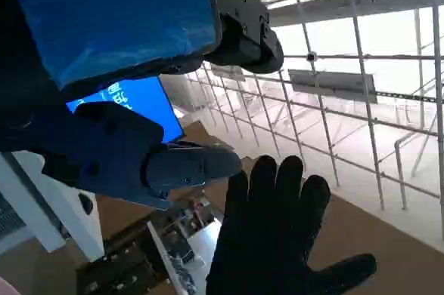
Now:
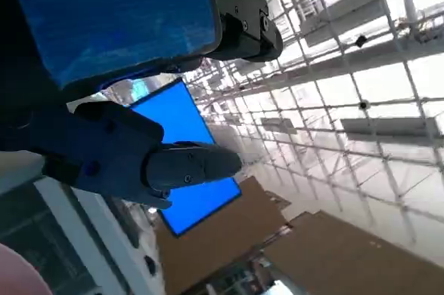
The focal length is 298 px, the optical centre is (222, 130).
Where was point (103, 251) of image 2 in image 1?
[30, 189]
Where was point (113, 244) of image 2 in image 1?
[42, 182]
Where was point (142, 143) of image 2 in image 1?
on the gripper
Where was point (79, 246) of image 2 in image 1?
[0, 183]
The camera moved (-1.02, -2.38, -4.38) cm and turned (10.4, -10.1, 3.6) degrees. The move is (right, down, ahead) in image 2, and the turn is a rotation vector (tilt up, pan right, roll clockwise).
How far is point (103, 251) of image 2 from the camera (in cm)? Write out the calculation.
In image 1: (30, 189)
Lens distortion: small
With the camera's turn undone = (30, 189) rotated by (-10.4, 10.1, -3.6) degrees = (95, 250)
Parallax in x = 95 - 103 = -8 px, too small to triangulate
Depth by eye ~ 93.3 cm
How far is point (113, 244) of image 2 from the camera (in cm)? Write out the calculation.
In image 1: (42, 182)
Lens distortion: small
With the camera's turn undone = (42, 182) rotated by (-10.4, 10.1, -3.6) degrees = (106, 243)
Parallax in x = 106 - 113 = -7 px, too small to triangulate
Depth by eye ~ 92.1 cm
